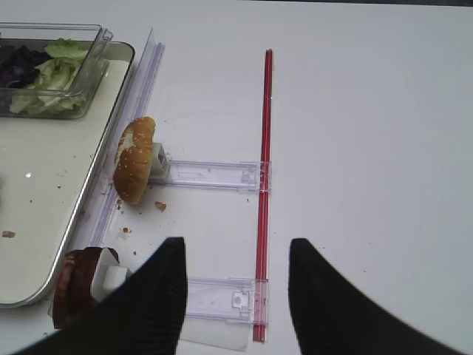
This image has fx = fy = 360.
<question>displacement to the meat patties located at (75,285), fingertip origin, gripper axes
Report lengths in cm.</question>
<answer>12.5 centimetres left, 11.5 centimetres down, 13.0 centimetres forward.</answer>
